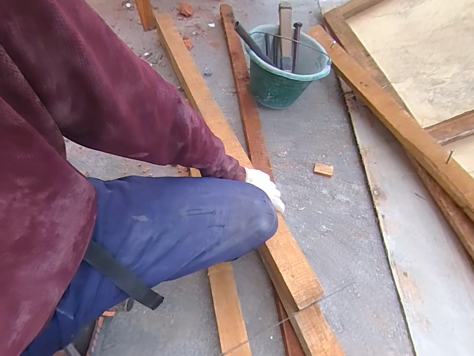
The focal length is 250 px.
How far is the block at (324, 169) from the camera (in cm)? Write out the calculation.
Endpoints: (313, 167), (333, 172)
Actual span ≈ 6.0 cm
Span in pixels = √((333 − 313)² + (172 − 167)²) = 21 px
Distance = focal length × actual span / span in pixels = 250 × 6.0 / 21 = 71.4 cm
